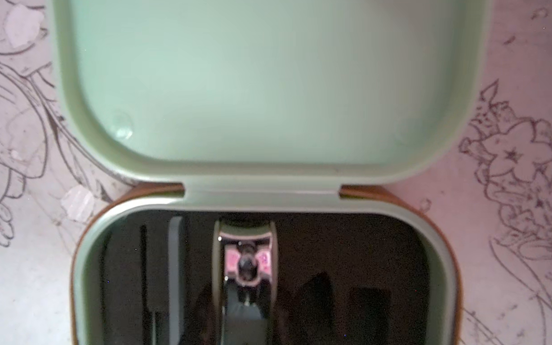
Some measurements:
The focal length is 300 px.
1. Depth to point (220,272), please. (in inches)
3.4 in
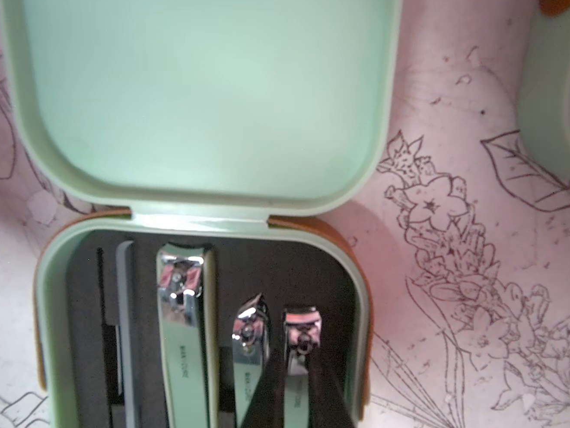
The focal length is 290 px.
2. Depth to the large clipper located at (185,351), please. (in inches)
4.0 in
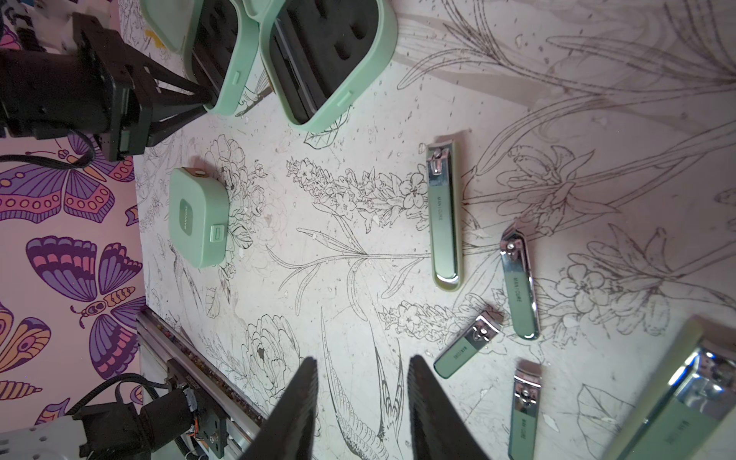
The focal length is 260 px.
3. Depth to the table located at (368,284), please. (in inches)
8.1 in
